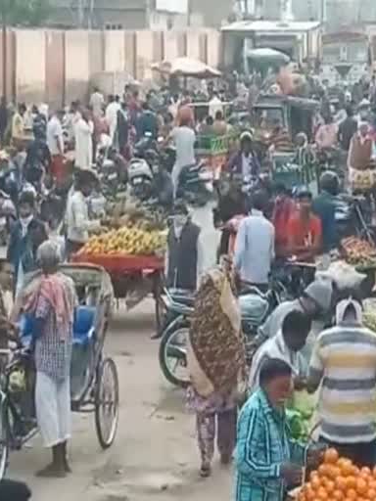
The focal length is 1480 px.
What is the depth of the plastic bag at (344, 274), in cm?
1257.8
